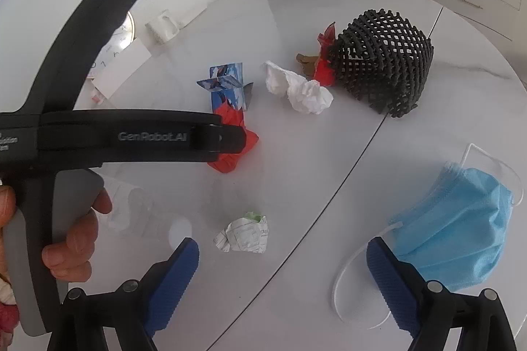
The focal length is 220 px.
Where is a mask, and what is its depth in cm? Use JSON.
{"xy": [461, 227], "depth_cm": 9.9}
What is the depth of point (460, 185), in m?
0.102
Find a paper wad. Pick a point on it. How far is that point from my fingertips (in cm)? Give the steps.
Where the fingertips would meet: at (283, 241), depth ≈ 12.9 cm
Paper wad: at (243, 235), depth ≈ 15.5 cm
Ahead = object depth - fingertip depth = 15.5 - 12.9 = 2.6 cm
Right of the fingertips ≈ -2.9 cm
Down from the fingertips ≈ 0.3 cm
Straight-line distance = √(ahead² + right² + down²) = √(2.6² + (-2.9)² + 0.3²) = 3.9 cm
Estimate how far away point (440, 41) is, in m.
0.242
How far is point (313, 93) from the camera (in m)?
0.200
